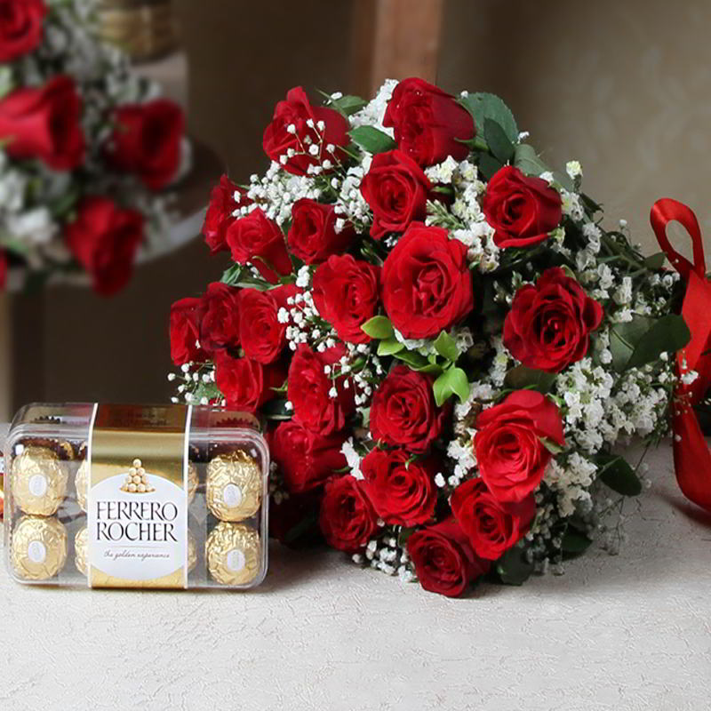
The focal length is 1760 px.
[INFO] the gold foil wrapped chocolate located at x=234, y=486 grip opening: 32 millimetres
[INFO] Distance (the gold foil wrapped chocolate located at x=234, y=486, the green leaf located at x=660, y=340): 271 millimetres
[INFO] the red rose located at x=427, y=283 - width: 51 millimetres
